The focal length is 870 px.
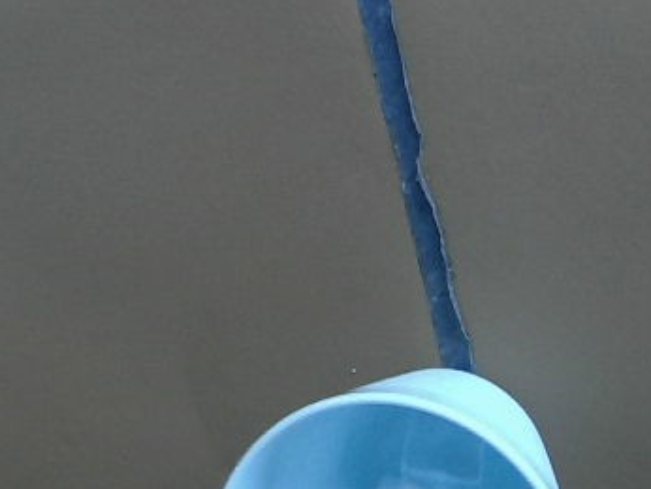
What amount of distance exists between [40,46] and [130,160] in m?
0.052

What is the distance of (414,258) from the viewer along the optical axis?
0.260 m

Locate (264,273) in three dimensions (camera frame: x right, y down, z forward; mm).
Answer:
(-19, 9, 273)

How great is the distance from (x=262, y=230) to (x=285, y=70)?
0.166 ft

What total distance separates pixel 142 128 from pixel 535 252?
0.130 metres

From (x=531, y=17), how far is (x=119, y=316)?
0.526ft

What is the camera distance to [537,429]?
251 mm

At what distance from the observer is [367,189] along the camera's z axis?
0.263m

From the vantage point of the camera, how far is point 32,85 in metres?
0.293

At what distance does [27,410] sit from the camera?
0.980 feet

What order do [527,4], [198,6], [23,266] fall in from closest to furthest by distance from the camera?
[527,4]
[198,6]
[23,266]

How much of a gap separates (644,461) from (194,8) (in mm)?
190

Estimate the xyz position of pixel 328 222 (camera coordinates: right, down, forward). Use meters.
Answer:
(0.001, -0.007, 0.267)

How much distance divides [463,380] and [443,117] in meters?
0.076

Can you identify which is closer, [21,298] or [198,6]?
[198,6]

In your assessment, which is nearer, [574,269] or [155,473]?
[574,269]

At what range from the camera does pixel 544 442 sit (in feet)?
0.826

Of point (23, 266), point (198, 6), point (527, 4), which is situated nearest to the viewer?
point (527, 4)

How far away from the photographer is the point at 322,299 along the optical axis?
26.8 centimetres

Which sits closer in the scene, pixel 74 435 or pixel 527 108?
pixel 527 108

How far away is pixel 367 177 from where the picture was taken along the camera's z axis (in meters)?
0.262

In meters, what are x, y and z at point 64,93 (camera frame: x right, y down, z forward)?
(-0.088, -0.051, 0.289)

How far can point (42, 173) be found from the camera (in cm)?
29.3
